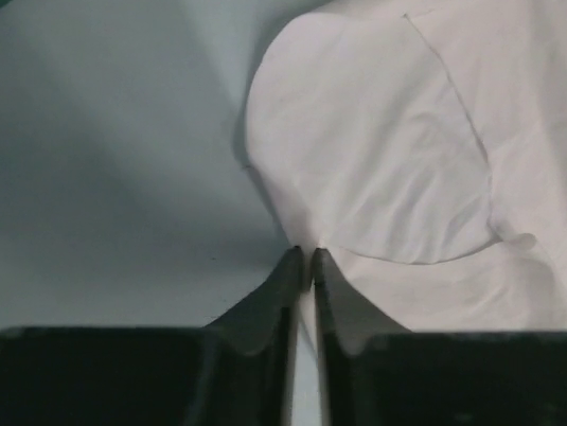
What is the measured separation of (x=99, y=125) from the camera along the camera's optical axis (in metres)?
0.12

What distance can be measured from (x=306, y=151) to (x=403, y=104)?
42 millimetres

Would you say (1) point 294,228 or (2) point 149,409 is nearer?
(2) point 149,409

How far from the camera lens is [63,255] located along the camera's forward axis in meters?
0.13

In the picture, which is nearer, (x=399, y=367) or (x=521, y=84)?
(x=399, y=367)

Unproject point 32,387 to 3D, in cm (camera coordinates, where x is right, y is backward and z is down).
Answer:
(-2.0, -3.4, 1.4)

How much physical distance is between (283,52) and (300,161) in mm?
37

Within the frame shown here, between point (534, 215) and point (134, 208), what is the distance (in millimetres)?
176

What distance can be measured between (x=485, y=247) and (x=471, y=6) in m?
0.10

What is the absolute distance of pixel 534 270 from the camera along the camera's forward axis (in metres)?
0.20

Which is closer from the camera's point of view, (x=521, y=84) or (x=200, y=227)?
(x=200, y=227)

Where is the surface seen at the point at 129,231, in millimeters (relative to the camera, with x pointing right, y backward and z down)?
(-49, -134, 6)

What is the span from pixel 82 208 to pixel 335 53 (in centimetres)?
9.6

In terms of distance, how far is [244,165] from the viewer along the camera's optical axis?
14.1 cm

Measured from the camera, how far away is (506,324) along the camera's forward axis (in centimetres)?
20.1

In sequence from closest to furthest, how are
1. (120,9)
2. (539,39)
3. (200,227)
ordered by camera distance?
(120,9) → (200,227) → (539,39)

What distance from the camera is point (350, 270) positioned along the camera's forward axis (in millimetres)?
165

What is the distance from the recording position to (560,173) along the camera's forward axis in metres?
0.19

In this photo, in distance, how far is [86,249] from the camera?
131 mm

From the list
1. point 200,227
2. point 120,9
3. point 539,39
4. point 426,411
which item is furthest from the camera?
point 539,39

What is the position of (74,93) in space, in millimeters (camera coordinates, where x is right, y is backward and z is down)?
(-59, -120, -34)

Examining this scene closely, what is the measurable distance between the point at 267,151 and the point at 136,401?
0.12 meters

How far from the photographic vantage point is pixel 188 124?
132 mm
